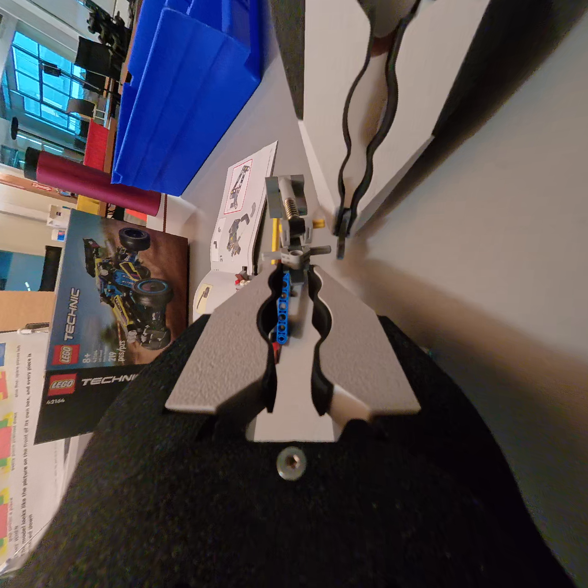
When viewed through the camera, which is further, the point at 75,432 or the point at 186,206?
the point at 186,206

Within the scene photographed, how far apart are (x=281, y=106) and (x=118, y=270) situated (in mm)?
273

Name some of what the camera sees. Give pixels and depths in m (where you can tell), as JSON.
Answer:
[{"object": "set box", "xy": [117, 292], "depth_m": 0.310}, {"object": "instruction booklet", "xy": [242, 203], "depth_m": 0.277}, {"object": "lego sub-assembly", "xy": [294, 242], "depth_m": 0.138}, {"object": "blue bins", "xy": [190, 95], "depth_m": 0.284}, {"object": "blue beam", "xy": [282, 310]}]

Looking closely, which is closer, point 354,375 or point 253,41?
point 354,375

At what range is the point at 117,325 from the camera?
0.301 meters

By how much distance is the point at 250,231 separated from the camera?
9.80 inches

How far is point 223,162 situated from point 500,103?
30.4 cm

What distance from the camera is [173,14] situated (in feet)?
0.696

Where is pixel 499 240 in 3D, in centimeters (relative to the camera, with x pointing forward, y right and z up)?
(10.8, 9.0, 2.3)

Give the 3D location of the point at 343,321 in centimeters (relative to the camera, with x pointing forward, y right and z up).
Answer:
(9.3, 1.9, -1.0)

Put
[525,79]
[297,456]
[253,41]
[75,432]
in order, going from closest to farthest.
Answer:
[297,456]
[525,79]
[75,432]
[253,41]

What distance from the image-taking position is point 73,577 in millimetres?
37

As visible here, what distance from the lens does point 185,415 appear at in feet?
0.206

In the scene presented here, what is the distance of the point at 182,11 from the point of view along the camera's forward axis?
1.171 ft

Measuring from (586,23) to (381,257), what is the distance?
0.378ft

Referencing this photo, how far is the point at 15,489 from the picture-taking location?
0.303 metres

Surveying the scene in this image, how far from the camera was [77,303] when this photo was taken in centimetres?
28.1

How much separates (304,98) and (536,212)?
107 millimetres
